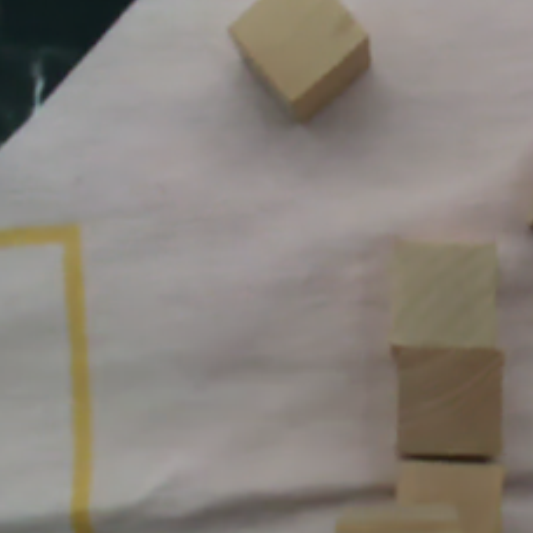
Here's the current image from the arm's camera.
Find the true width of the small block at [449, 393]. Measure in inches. 1.1 inches.
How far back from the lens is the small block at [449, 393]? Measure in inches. 11.8 inches.
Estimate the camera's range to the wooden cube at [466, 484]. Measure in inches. 11.8 inches.
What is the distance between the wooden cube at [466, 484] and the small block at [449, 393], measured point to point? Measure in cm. 2.6 centimetres.
